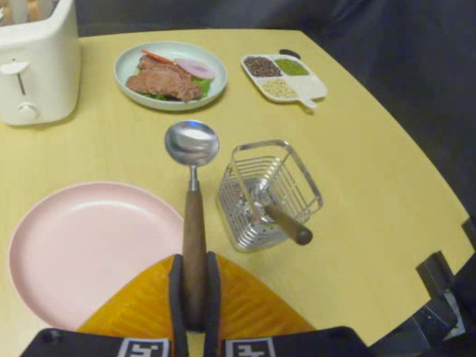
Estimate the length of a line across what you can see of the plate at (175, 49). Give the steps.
Physical span ≈ 20.5 cm
Edges: (114, 76), (227, 76)
Span in the image = 227 − 114 = 113 px
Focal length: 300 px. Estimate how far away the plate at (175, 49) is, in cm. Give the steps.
Distance = focal length × physical span / span in the image = 300 × 20.5 / 113 = 54.4 cm
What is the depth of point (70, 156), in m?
0.387
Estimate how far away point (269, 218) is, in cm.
26.1
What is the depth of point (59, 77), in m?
0.369
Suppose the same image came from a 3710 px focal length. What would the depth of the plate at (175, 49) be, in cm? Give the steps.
Distance = focal length × physical span / span in the image = 3710 × 20.5 / 113 = 673.1 cm
